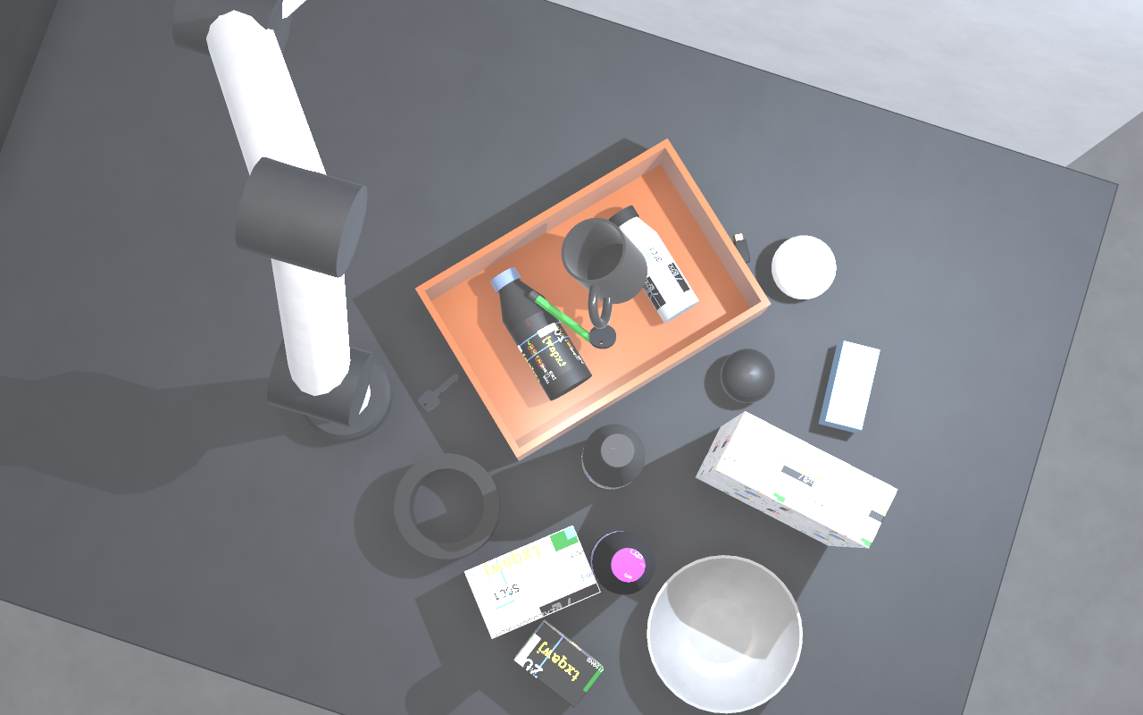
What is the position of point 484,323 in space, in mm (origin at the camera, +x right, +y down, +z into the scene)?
(-92, -35, 1624)

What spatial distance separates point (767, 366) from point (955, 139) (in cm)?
33.2

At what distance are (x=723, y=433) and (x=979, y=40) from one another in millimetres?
515

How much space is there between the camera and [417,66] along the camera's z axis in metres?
1.658

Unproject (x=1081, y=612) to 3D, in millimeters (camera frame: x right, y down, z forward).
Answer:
(800, 400, 2410)

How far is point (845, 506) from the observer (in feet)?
4.571

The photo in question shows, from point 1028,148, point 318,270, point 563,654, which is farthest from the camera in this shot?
point 1028,148

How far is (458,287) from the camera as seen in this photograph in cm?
162.8

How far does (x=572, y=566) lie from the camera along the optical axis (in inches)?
60.48

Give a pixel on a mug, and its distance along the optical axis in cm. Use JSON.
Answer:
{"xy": [597, 259], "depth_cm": 159.7}

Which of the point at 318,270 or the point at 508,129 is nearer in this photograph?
the point at 318,270

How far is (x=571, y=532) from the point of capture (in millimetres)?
1540

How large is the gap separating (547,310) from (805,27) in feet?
1.585

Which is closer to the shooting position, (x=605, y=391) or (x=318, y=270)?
(x=318, y=270)

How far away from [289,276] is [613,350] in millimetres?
502

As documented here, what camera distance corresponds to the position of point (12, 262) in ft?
5.351

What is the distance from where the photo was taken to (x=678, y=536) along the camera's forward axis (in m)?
1.604

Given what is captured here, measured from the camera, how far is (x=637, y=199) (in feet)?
5.380
